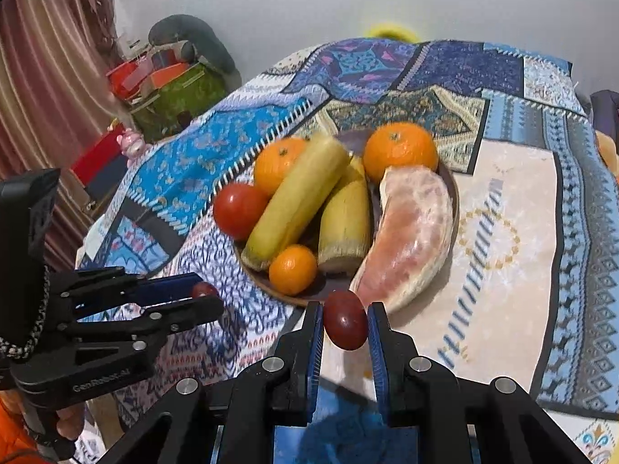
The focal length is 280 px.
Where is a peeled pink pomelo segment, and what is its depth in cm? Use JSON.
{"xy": [412, 243], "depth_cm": 15.7}
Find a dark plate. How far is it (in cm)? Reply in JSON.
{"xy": [354, 140], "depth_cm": 27.4}
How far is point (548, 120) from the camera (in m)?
0.29
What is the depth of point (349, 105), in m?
0.39
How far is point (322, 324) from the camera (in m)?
0.11
